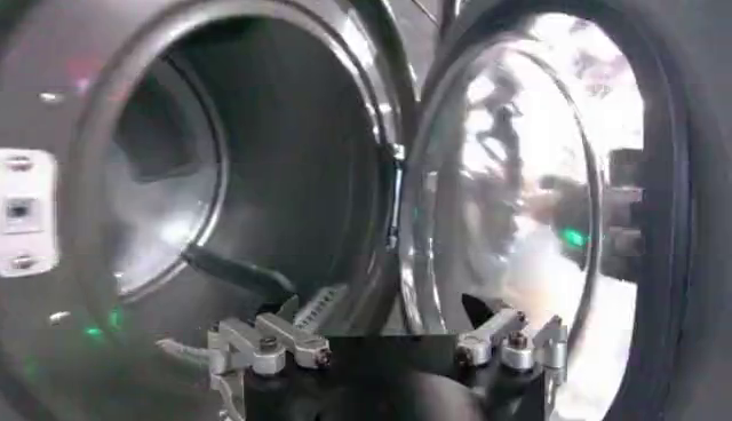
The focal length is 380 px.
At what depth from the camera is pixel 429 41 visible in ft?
2.00
